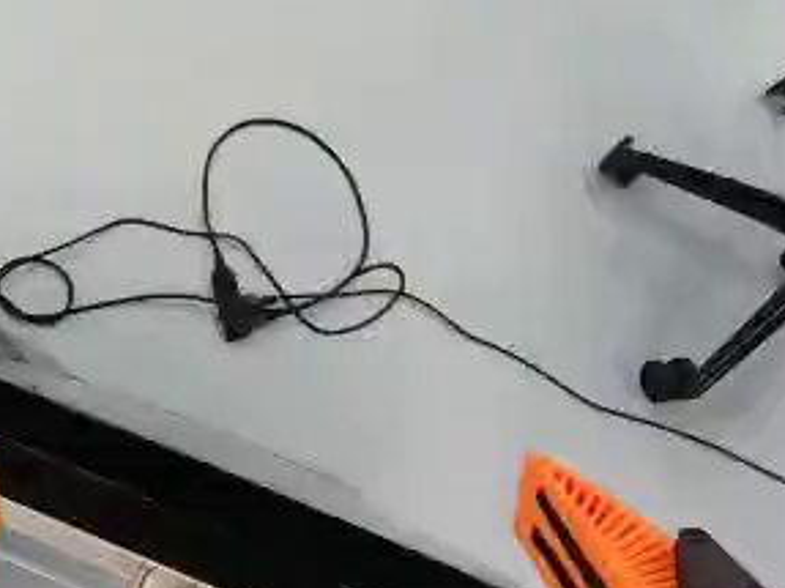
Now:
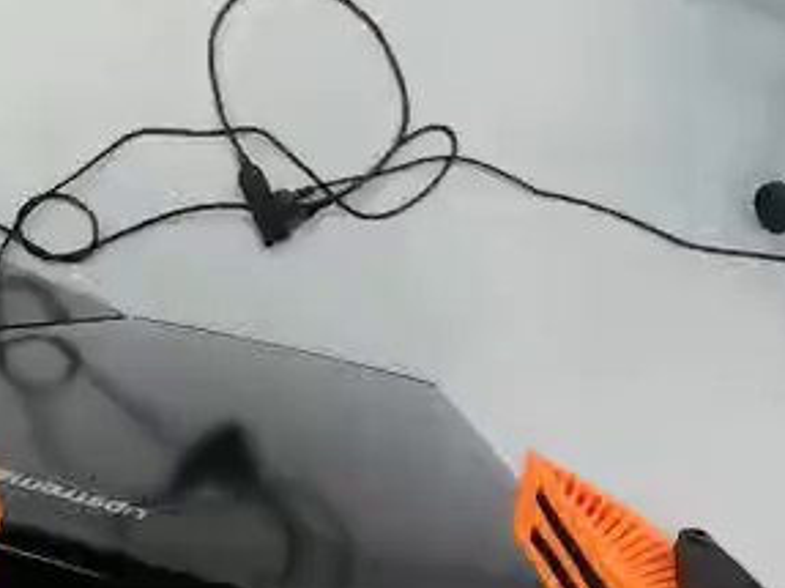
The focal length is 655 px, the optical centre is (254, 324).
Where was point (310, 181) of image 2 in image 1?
[275, 291]
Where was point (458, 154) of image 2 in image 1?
[404, 291]
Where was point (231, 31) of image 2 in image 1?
[226, 154]
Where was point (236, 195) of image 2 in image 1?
[207, 291]
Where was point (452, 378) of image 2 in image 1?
[375, 489]
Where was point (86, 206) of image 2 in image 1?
[66, 275]
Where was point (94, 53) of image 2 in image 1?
[103, 147]
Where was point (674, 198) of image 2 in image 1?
[576, 360]
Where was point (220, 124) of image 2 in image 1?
[203, 227]
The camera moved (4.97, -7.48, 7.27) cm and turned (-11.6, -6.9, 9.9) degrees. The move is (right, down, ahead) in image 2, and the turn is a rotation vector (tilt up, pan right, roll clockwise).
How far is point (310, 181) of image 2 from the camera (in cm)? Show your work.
Match in image 1: (275, 291)
Lens distortion: small
With the camera's turn undone = (275, 291) rotated by (11.6, 6.9, -9.9) degrees = (338, 144)
Parallax in y = 144 - 181 = -37 px
Pixels from centre = 144 - 324 = -180 px
Depth = (focal length × move down - pixels from centre × move ahead) / parallax = (655 × (-7.48) - (-180) × 7.27) / (-37) = (-4899.4 - (-1308.6)) / (-37) = -3590.8 / (-37) = 97.0 cm
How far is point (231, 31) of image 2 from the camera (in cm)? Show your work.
Match in image 1: (226, 154)
Lens distortion: small
With the camera's turn undone = (226, 154) rotated by (11.6, 6.9, -9.9) degrees = (263, 4)
Parallax in x = 263 - 231 = 32 px
Pixels from centre = 263 - 254 = 9 px
Depth = (focal length × move right - pixels from centre × move ahead) / parallax = (655 × 4.97 - 9 × 7.27) / 32 = (3255.35 - 65.43) / 32 = 3189.92 / 32 = 99.7 cm
